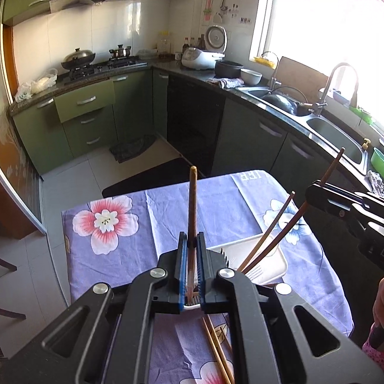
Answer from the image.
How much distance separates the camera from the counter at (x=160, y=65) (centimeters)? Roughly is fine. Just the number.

127

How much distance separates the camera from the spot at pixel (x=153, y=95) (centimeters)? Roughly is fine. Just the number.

151

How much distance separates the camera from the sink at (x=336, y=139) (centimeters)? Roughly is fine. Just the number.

80

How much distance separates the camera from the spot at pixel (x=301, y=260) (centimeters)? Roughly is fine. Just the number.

36

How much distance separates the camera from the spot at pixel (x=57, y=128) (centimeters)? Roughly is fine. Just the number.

113

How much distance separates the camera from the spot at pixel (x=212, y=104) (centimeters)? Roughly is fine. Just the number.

100

